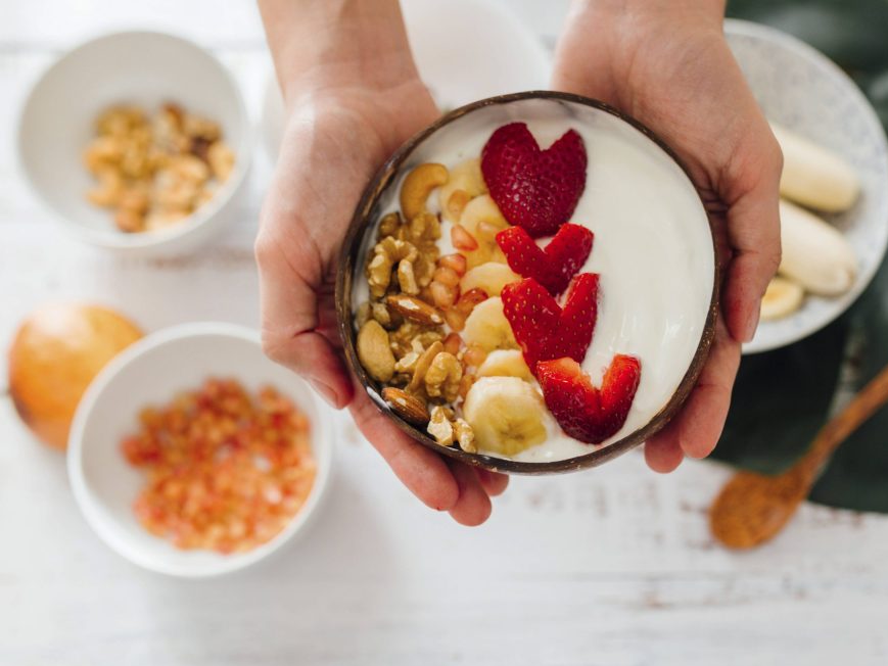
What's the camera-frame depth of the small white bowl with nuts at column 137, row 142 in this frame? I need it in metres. Around 0.702 metres.
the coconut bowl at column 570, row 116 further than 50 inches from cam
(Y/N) N.
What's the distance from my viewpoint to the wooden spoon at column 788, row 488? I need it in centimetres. Around 66.7 centimetres.
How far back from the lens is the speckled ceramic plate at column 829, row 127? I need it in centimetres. Around 68.5 centimetres.
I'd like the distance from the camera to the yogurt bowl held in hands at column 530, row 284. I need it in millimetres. Around 520 millimetres.
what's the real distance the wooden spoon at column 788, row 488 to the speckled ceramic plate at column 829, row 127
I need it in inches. Around 6.6 inches.
